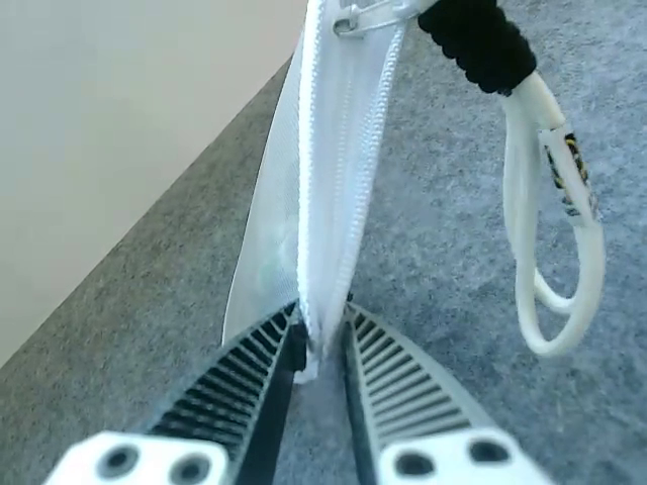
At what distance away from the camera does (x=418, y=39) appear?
1.162 feet

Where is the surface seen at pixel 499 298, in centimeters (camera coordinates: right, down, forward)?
(8.4, 2.7, 21.9)

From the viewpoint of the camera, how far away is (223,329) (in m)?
0.30

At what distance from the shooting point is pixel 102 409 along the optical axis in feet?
1.08

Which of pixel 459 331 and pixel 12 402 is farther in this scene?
pixel 12 402

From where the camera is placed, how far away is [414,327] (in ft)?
0.77

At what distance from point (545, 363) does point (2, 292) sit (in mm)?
443

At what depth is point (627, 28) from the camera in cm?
25.9

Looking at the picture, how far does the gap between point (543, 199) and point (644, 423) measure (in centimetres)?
11.0

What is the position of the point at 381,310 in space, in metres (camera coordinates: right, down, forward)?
(0.032, 0.037, 0.250)

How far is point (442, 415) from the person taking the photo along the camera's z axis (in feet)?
0.28

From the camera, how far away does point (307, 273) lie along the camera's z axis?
116 mm

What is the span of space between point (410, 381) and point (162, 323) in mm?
288

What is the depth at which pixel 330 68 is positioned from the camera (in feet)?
0.39

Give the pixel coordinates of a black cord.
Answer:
[477, 39]

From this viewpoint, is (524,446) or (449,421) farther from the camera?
(524,446)

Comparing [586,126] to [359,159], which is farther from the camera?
[586,126]

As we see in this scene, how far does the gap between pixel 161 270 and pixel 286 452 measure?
202mm
